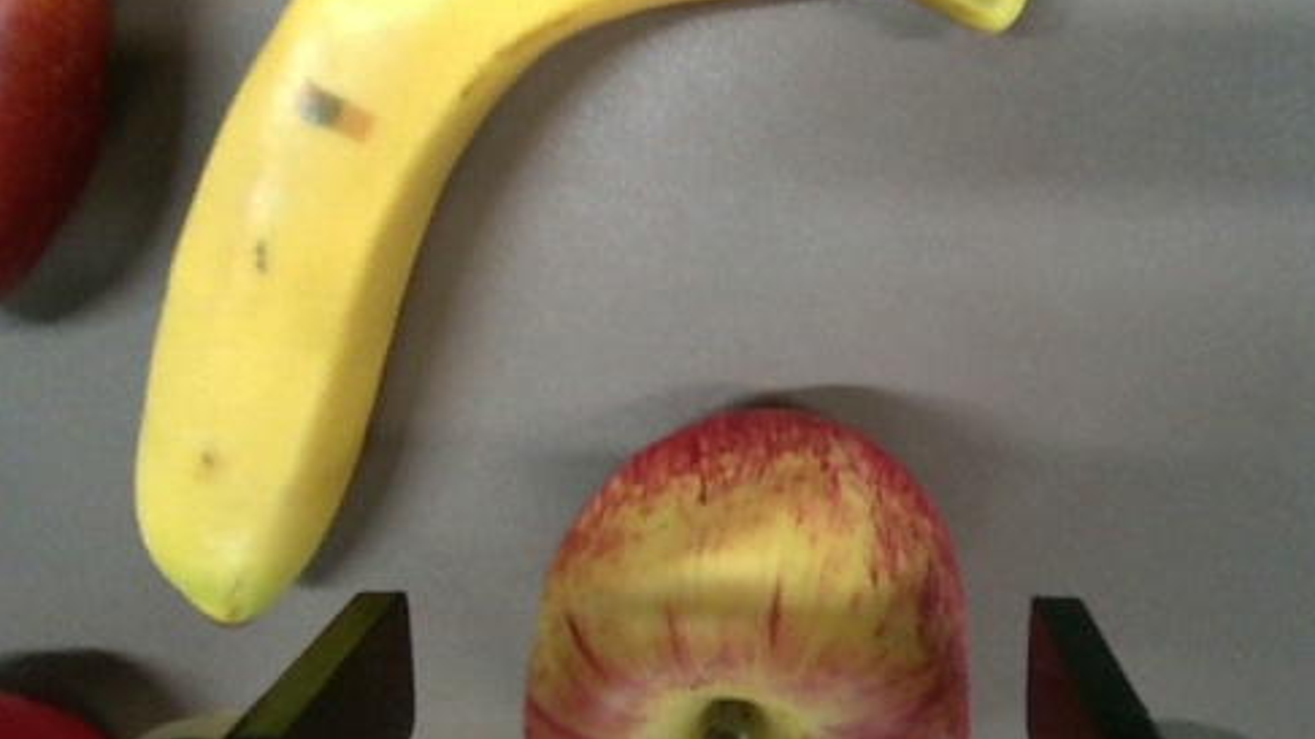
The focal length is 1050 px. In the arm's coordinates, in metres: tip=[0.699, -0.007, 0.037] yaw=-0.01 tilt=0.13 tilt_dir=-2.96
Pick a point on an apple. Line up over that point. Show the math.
Apple: at (745, 680)
Spot straight below the gripper: (719, 654)
Gap right in the picture ≈ 0.008 m
Gap up in the picture ≈ 0.009 m, after correcting for the viewing angle (in raw pixels, the point is below the landing spot)
Picture right, in the arm's axes = (cos(yaw), sin(yaw)) = (cos(-0.01), sin(-0.01)) = (1.000, -0.010)
Picture up, in the arm's axes = (-sin(yaw), cos(yaw)) = (0.010, 1.000)
Move = gap right · picture right + gap up · picture up = 0.008 · (1.000, -0.010) + 0.009 · (0.010, 1.000) = (0.008, 0.009) m
New position = tip + move = (0.699, -0.007) + (0.008, 0.009) = (0.707, 0.002) m
Distance to move = √(0.008² + 0.009²) = 0.012 m
Lined up to begin with (within 0.02 m)? 0.012 < 0.02, so yes
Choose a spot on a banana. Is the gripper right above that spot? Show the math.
Banana: at (453, 112)
Spot straight below the gripper: (719, 654)
Gap right in the picture ≈ -0.042 m
Gap up in the picture ≈ 0.086 m
Picture right, in the arm's axes = (cos(yaw), sin(yaw)) = (cos(-0.01), sin(-0.01)) = (1.000, -0.010)
Picture up, in the arm's axes = (-sin(yaw), cos(yaw)) = (0.010, 1.000)
Move = gap right · picture right + gap up · picture up = -0.042 · (1.000, -0.010) + 0.086 · (0.010, 1.000) = (-0.041, 0.086) m
New position = tip + move = (0.699, -0.007) + (-0.041, 0.086) = (0.658, 0.079) m
Distance to move = √((-0.041)² + 0.086²) = 0.095 m
Lined up (within 0.02 m)? 0.095 ≥ 0.02, so no
